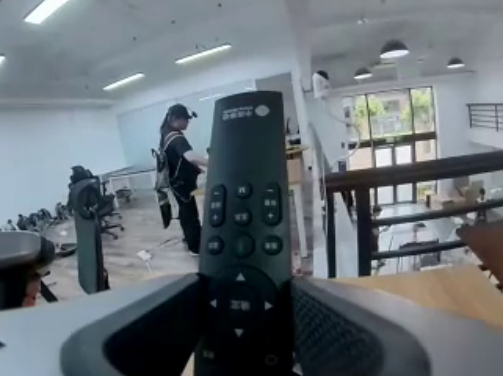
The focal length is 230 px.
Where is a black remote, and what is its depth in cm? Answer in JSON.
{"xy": [243, 348], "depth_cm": 8.6}
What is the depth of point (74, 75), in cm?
485.9
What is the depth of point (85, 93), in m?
5.112
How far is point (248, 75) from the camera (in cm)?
526.6
